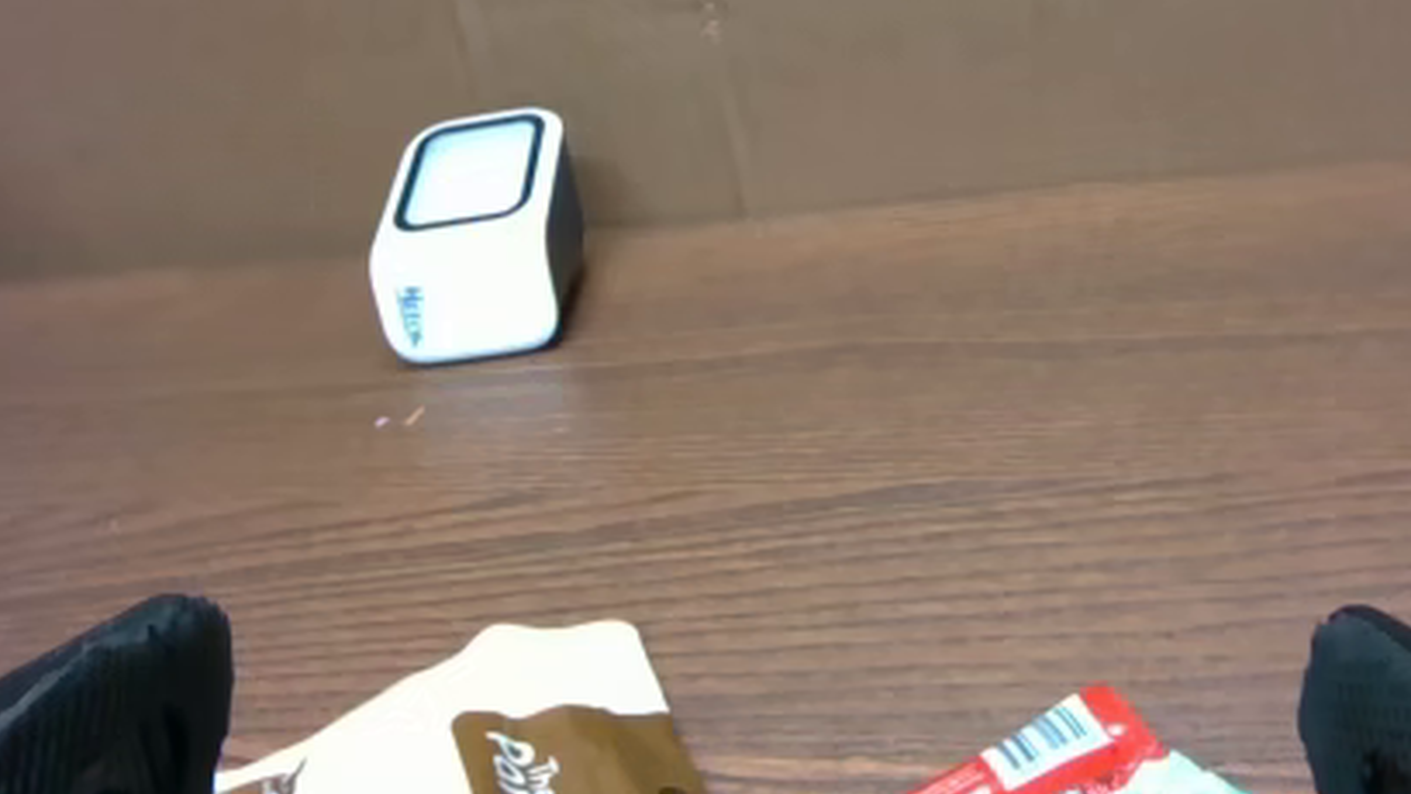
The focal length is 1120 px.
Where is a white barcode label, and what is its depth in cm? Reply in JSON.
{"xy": [1064, 737], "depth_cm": 29.0}
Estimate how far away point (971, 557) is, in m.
0.371
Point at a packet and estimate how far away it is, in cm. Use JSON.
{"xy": [512, 764], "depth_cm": 28.6}
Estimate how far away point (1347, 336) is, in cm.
44.6
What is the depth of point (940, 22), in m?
0.594
